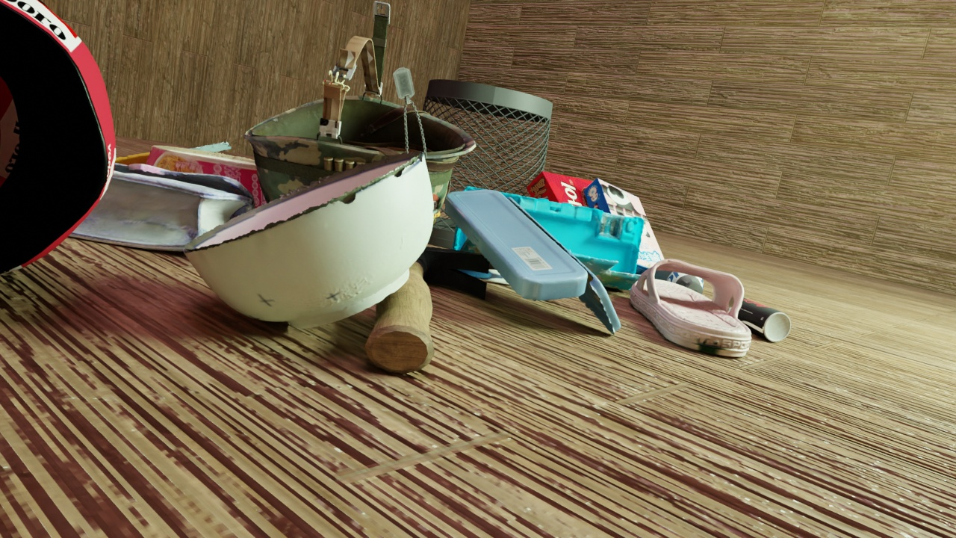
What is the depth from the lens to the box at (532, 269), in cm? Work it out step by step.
Edges: (456, 191), (612, 334)
Physical size across the line of sight ~ 19.3 cm
Size in pixels = sqrt((612 - 456)**2 + (334 - 191)**2) = 212 px
Focal length ~ 690 px
Depth = focal length * physical size / size in pixels = 690 * 19.3 / 212 = 62.8 cm
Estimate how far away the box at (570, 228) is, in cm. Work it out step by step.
Edges: (502, 194), (643, 224)
Physical size across the line of sight ~ 16.8 cm
Size in pixels = sqrt((643 - 502)**2 + (224 - 194)**2) = 144 px
Depth = focal length * physical size / size in pixels = 690 * 16.8 / 144 = 80.5 cm
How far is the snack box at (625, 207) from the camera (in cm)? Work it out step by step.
Edges: (595, 178), (657, 262)
Physical size across the line of sight ~ 14.3 cm
Size in pixels = sqrt((657 - 595)**2 + (262 - 178)**2) = 104 px
Depth = focal length * physical size / size in pixels = 690 * 14.3 / 104 = 94.9 cm
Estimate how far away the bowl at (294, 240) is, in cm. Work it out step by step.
Edges: (202, 278), (431, 182)
Physical size across the line of sight ~ 15.4 cm
Size in pixels = sqrt((431 - 202)**2 + (278 - 182)**2) = 248 px
Depth = focal length * physical size / size in pixels = 690 * 15.4 / 248 = 42.8 cm
